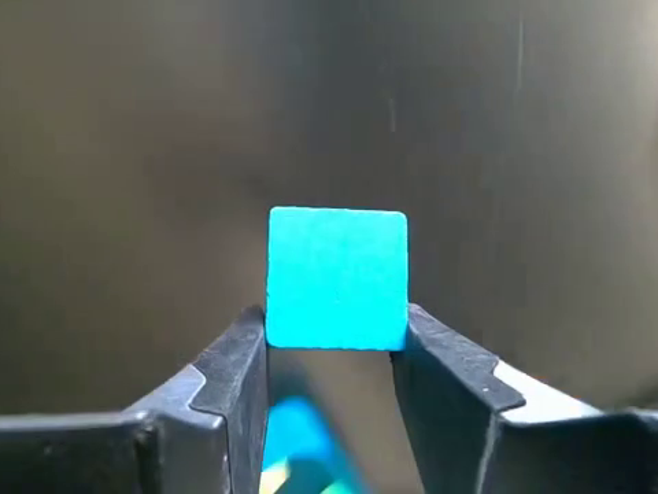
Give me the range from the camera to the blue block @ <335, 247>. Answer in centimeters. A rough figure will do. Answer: 10
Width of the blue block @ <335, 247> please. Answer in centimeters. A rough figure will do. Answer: 3
